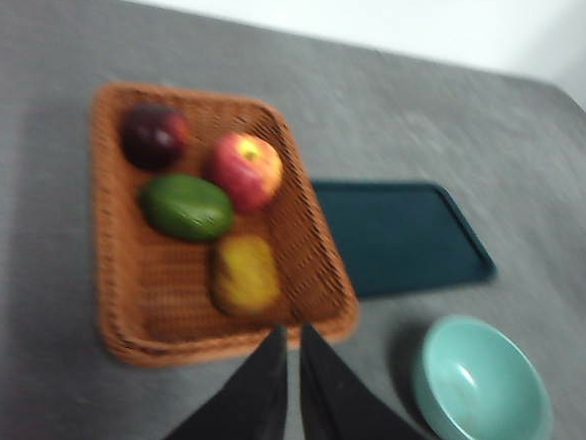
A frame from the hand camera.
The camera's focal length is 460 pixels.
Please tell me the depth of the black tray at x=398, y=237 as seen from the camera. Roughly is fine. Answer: 21 in.
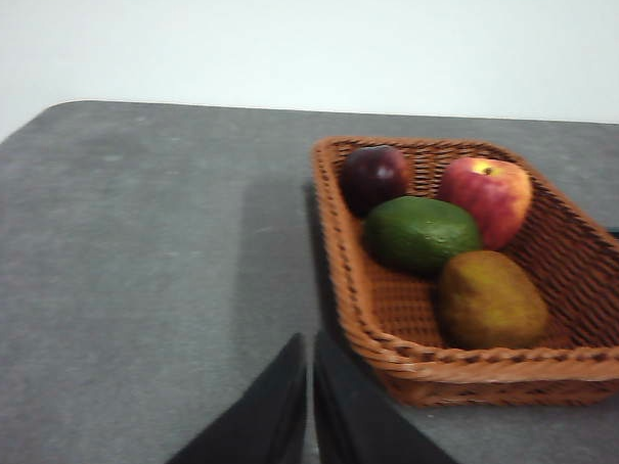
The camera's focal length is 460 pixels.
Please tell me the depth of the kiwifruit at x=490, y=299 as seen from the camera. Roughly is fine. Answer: 11 in.
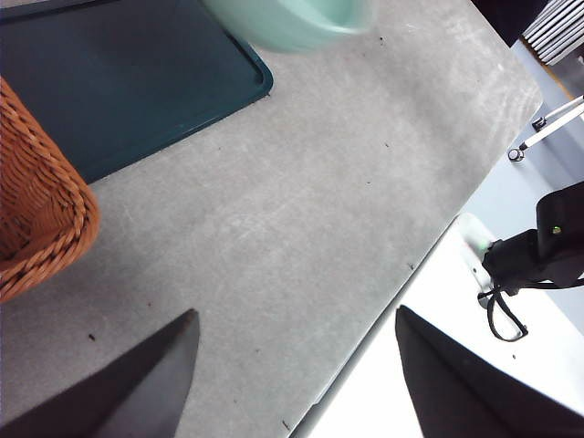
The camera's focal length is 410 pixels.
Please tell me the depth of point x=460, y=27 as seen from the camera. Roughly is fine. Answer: 30 in.
